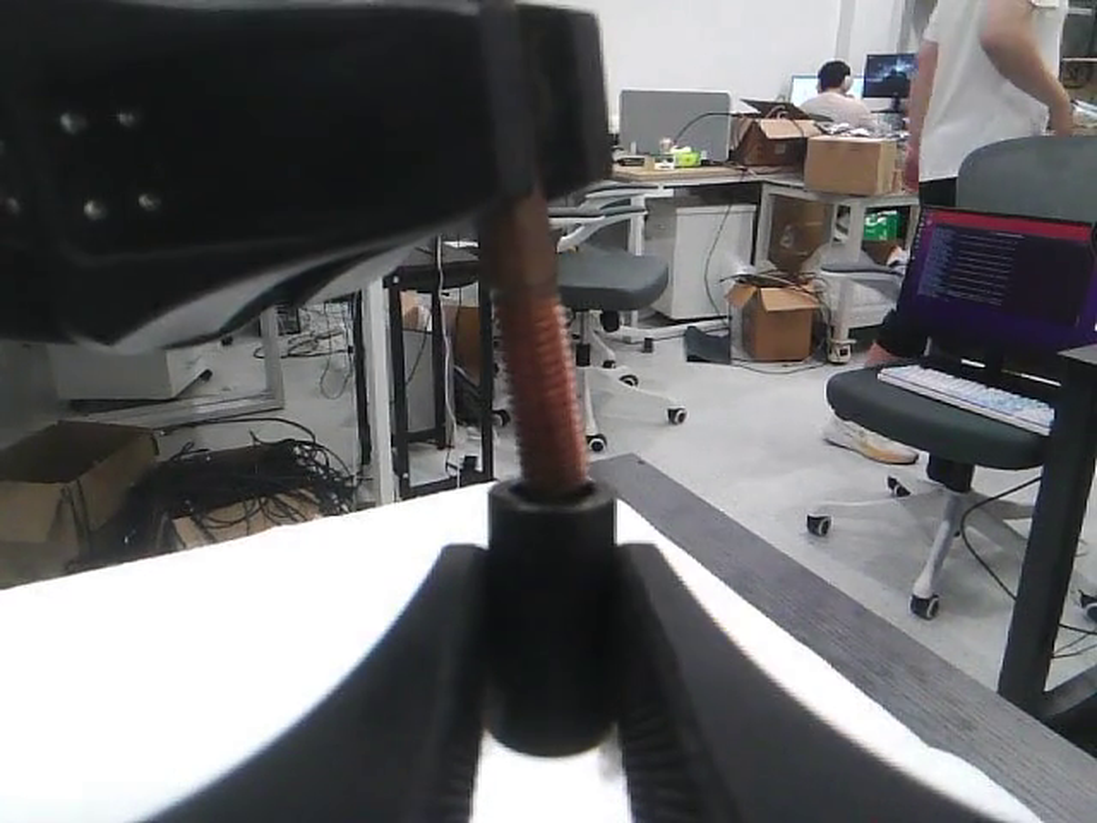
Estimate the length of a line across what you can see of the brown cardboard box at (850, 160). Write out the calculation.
Physical size ≈ 19.9 cm
Edge pixels: (848, 192), (853, 138)
Size in pixels = √((853 − 848)² + (192 − 138)²) = 54 px
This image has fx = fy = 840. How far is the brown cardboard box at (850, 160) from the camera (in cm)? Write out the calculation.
Depth = focal length × physical size / size in pixels = 840 × 19.9 / 54 = 309.6 cm
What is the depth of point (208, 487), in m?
2.05
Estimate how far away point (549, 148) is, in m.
0.11
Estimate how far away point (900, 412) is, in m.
1.71
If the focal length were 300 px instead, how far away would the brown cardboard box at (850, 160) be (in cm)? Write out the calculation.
Depth = focal length × physical size / size in pixels = 300 × 19.9 / 54 = 110.6 cm
